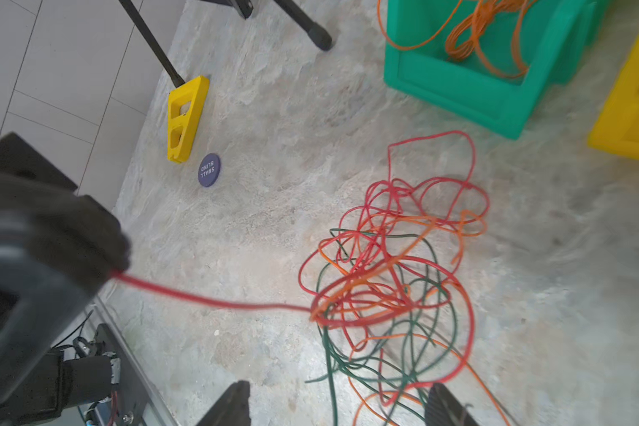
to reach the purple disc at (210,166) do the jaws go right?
no
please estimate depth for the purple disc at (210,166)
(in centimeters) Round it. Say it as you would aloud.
forty-three centimetres
